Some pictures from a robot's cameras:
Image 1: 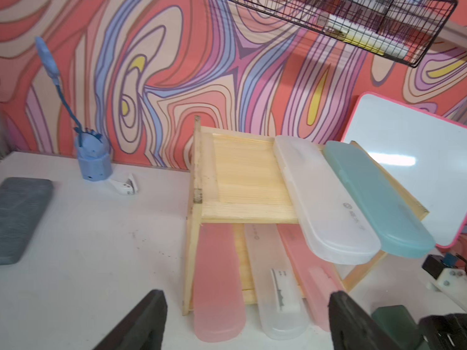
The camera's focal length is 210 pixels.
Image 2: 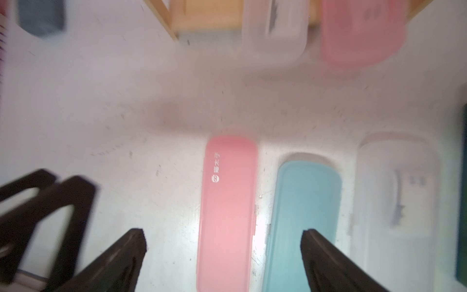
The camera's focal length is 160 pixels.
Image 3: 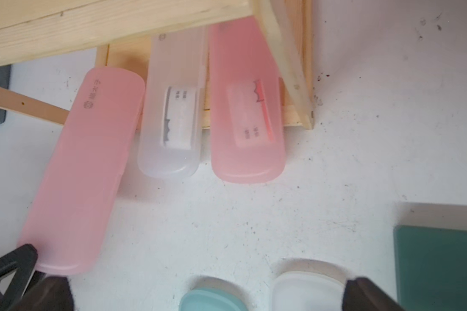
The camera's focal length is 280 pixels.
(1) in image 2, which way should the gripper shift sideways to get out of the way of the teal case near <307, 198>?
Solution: Left.
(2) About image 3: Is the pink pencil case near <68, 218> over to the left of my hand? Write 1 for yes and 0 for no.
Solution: 1
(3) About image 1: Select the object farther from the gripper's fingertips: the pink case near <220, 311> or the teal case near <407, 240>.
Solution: The pink case.
